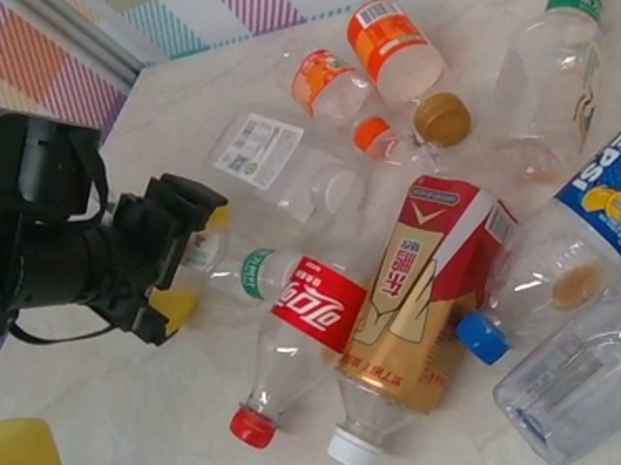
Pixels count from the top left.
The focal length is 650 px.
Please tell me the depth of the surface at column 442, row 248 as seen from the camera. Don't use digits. three hundred eighty-two millimetres
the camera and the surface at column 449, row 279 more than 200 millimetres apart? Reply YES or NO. YES
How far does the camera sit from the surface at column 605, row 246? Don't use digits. three hundred thirty-six millimetres
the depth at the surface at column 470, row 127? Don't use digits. four hundred ninety-two millimetres
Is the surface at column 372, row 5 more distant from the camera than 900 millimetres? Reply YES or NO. NO
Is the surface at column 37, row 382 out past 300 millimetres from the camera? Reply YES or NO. YES
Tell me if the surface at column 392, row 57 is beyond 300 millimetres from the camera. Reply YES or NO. YES
